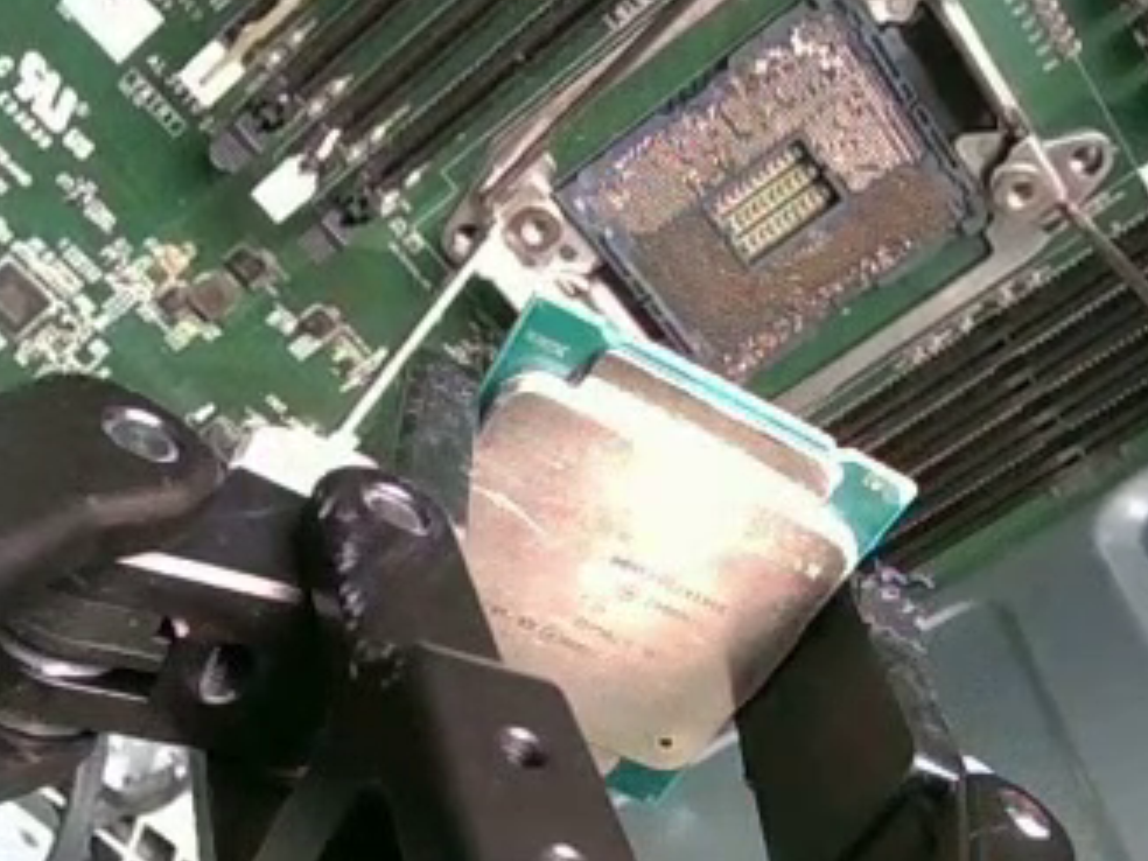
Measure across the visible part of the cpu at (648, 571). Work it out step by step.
Actual span: about 3.9 cm
Edges: (468, 475), (789, 647)
Apparent span = sqrt((789 - 468)^2 + (647 - 475)^2) = 364 px
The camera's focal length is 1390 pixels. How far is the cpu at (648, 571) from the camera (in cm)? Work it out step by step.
Distance from the camera = focal length * actual span / apparent span = 1390 * 3.9 / 364 = 14.9 cm
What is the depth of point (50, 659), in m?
0.11
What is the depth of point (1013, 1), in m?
0.23
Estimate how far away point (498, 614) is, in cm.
14.8
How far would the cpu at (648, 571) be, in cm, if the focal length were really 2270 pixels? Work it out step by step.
Distance from the camera = focal length * actual span / apparent span = 2270 * 3.9 / 364 = 24.3 cm
